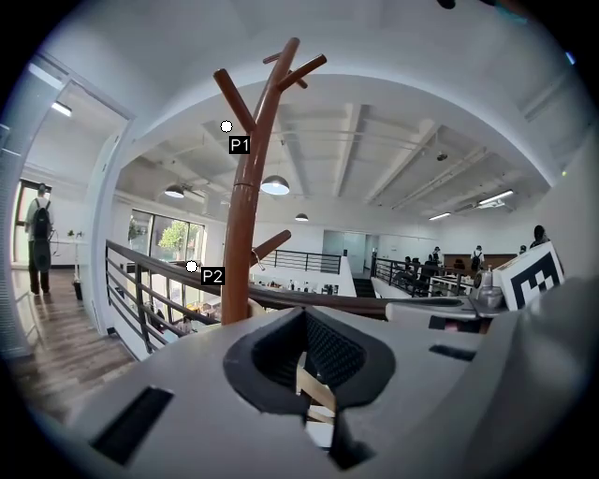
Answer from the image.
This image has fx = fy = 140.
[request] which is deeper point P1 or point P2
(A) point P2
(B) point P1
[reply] (A) point P2
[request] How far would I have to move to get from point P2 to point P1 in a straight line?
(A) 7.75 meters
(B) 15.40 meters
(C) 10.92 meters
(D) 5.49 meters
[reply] (D) 5.49 meters
